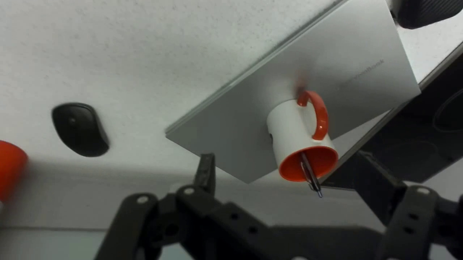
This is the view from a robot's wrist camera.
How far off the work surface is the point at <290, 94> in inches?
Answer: 0.7 inches
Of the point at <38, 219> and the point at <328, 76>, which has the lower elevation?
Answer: The point at <328, 76>
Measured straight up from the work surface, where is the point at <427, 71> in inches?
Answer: 0.0 inches
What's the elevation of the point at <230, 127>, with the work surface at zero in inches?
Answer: 0.7 inches
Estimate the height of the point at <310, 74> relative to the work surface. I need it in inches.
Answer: 0.7 inches
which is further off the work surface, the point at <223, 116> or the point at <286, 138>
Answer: The point at <286, 138>
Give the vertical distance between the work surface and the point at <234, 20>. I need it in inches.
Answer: 0.0 inches
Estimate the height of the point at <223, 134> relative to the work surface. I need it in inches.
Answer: 0.7 inches
